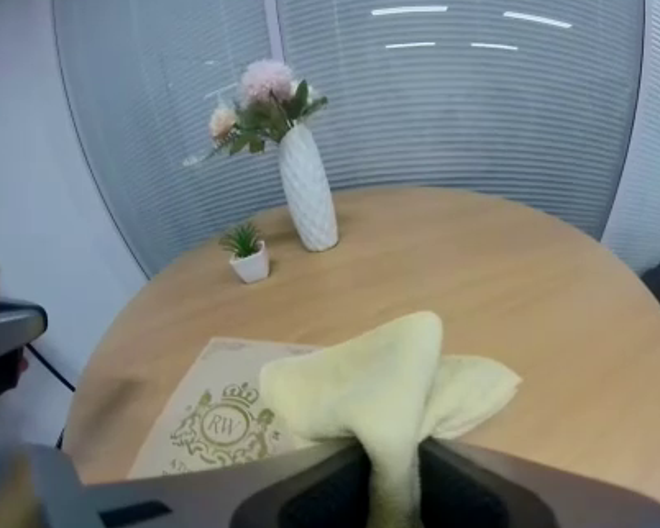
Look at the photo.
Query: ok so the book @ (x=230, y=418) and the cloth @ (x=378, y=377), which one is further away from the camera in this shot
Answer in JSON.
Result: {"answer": "book"}
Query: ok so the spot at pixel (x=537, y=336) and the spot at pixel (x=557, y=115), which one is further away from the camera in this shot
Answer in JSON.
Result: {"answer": "spot at pixel (x=557, y=115)"}
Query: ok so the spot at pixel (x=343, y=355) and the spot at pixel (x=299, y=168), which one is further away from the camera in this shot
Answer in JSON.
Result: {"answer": "spot at pixel (x=299, y=168)"}
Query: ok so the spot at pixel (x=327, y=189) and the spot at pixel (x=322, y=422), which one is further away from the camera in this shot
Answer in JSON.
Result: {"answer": "spot at pixel (x=327, y=189)"}
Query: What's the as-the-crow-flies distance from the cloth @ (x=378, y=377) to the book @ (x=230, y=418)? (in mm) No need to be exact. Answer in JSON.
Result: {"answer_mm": 126}
